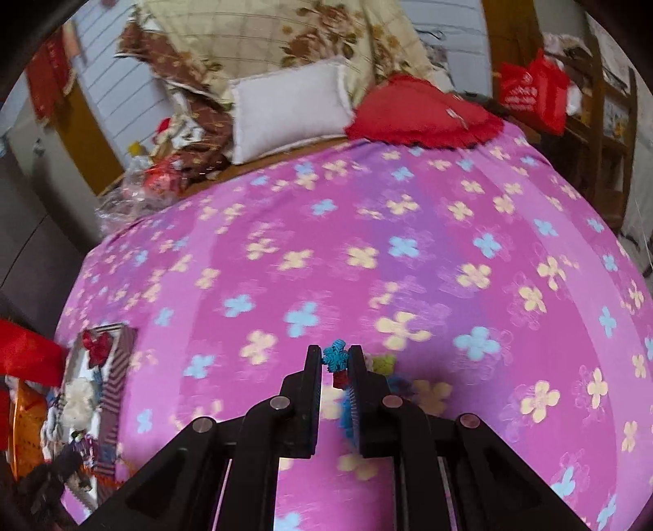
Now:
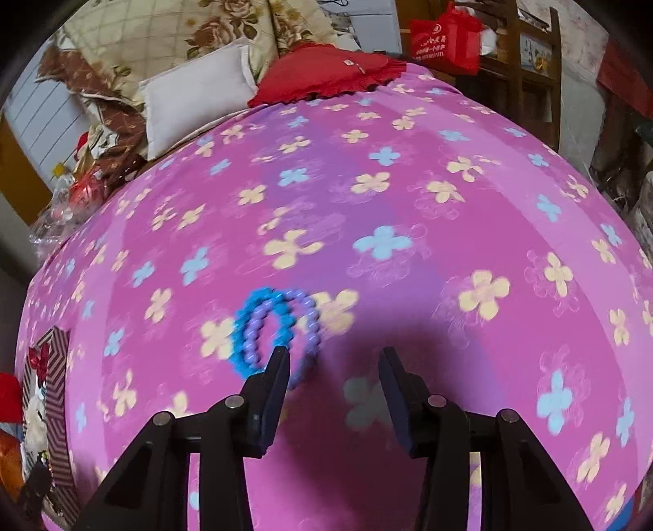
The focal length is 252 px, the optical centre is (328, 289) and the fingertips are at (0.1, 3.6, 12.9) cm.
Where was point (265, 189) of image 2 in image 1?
[376, 254]
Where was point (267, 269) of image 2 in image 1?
[379, 346]
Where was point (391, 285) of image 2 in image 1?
[477, 384]
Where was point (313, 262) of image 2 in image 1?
[420, 350]
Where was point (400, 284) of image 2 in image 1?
[484, 384]
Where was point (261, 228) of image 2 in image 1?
[373, 300]
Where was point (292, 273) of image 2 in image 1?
[402, 357]
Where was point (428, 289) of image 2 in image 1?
[502, 392]
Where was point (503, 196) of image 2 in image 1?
[576, 307]
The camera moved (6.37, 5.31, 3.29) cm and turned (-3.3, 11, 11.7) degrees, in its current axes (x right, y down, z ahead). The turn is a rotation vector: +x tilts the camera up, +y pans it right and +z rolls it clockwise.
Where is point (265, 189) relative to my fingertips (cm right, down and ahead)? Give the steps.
Same point in image 1: (376, 254)
Lens distortion: too large to triangulate
Estimated depth ≈ 27.6 cm
Right of the camera ≈ -7.6 cm
Down from the camera ≈ -11.9 cm
From the fingertips = (right, down, depth) - fingertips = (-7.6, -11.9, 27.6) - (0.1, 3.6, 12.9) = (-7.7, -15.5, 14.7) cm
Would the fingertips close on that exact spot? no
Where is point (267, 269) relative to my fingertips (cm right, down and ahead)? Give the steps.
Same point in image 1: (379, 346)
Lens distortion: small
With the camera's turn undone = (379, 346) rotated by (3.3, -11, -11.7) degrees = (339, 324)
Parallax in x = 339 - 267 = 72 px
Pixels from centre = 339 - 328 = 11 px
Depth = (focal length × move right - pixels from centre × move ahead) / parallax = (252 × 6.37 - 11 × 3.29) / 72 = (1605.24 - 36.19) / 72 = 1569.05 / 72 = 21.8 cm
Right of the camera = (x - centre x) × depth / focal length = (267 - 328) × 21.8 / 252 = -5.3 cm
Down from the camera = (y - centre y) × depth / focal length = (269 - 289) × 21.8 / 252 = -1.7 cm
From the fingertips = (right, down, depth) - fingertips = (-5.3, -1.7, 21.8) - (0.1, 3.6, 12.9) = (-5.4, -5.3, 8.9) cm
Would the fingertips close on that exact spot? no
